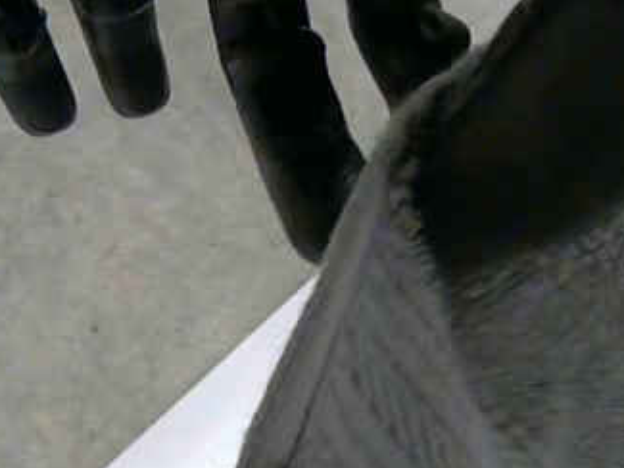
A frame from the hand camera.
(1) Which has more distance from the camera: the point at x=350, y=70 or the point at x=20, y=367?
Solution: the point at x=350, y=70
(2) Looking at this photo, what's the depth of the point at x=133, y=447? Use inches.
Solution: 26.3 in
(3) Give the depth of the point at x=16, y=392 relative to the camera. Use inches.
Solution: 25.8 in
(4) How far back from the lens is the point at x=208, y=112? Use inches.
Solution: 28.5 in
